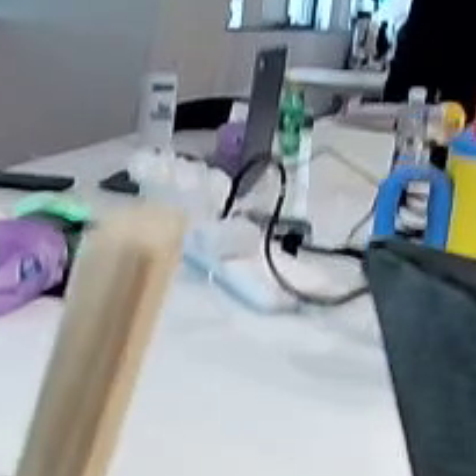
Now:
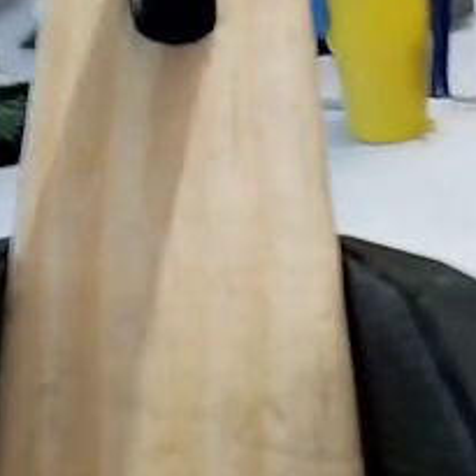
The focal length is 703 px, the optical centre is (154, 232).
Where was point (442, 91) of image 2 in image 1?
out of view
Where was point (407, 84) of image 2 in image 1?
out of view
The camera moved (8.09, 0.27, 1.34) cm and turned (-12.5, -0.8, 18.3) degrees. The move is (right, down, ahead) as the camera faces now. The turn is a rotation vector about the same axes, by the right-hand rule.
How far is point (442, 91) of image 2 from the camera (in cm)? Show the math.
Same point in image 1: out of view, so can't triangulate
Depth ≈ 52.0 cm
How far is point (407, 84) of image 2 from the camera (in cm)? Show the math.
Same point in image 1: out of view, so can't triangulate
Depth ≈ 51.5 cm
